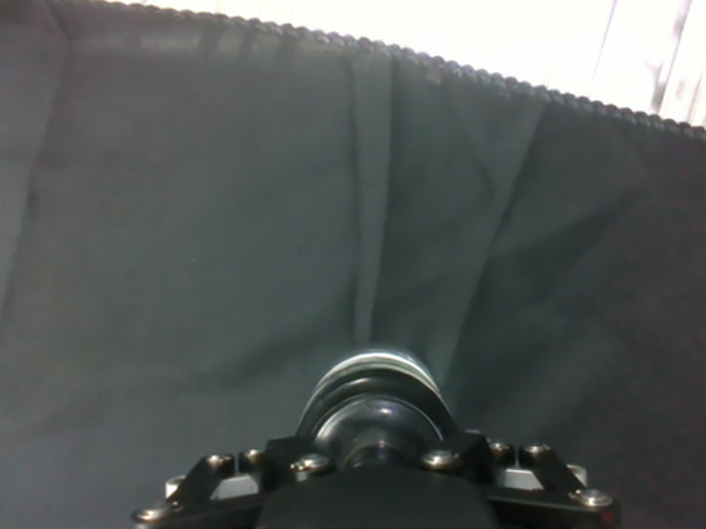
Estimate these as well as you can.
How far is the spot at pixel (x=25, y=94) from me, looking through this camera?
approximately 35.7 cm
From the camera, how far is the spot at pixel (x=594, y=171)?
approximately 34.7 cm
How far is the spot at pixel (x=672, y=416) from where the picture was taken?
approximately 34.4 cm
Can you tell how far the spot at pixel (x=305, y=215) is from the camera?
approximately 35.2 cm
